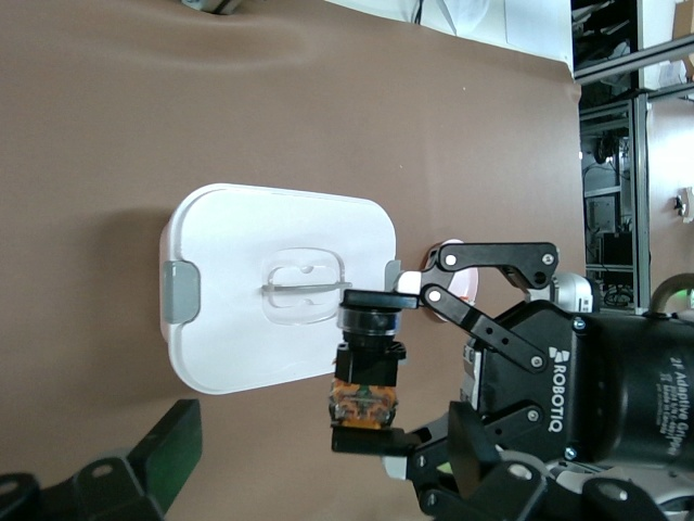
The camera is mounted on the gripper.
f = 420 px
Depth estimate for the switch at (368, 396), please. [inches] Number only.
9.4
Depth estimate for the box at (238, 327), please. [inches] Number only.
18.9
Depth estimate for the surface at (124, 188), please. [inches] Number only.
21.2
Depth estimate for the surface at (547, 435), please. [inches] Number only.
8.2
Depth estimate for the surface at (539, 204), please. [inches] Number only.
47.3
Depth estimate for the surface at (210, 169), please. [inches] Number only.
23.9
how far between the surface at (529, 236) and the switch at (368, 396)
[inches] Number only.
41.9
